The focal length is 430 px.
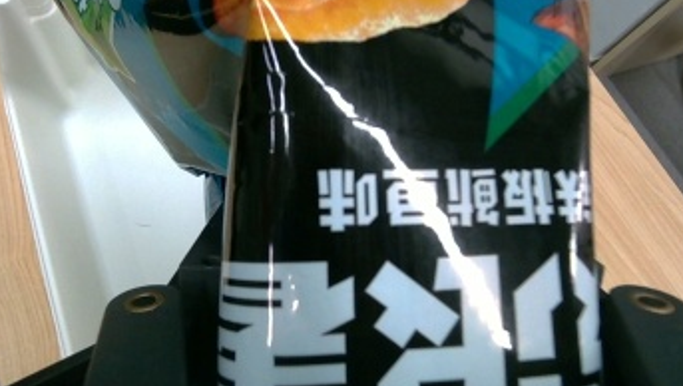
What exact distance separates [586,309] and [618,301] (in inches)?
0.55

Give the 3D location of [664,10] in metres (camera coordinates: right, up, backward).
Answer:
(0.874, 0.494, -1.181)

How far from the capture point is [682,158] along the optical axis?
1.43 metres

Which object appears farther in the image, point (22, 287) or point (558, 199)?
point (22, 287)

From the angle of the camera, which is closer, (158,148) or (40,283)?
(40,283)

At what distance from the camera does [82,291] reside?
0.21 meters

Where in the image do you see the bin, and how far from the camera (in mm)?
[102, 174], 247 mm

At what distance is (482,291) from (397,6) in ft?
0.14

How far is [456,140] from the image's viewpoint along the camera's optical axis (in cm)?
6.2

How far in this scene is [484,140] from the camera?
6.2 centimetres

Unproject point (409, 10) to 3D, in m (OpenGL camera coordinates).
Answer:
(0.010, 0.026, -0.062)

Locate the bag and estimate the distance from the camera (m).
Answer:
[411,215], 0.060 m

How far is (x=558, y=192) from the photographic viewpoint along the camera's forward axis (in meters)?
0.06

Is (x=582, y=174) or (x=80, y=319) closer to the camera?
(x=582, y=174)

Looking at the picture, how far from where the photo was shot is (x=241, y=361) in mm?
59

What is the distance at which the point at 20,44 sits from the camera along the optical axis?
21.0 centimetres

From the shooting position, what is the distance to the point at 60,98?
0.25 metres

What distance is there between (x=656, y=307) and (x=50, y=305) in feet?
0.74

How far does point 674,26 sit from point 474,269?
170.6 cm
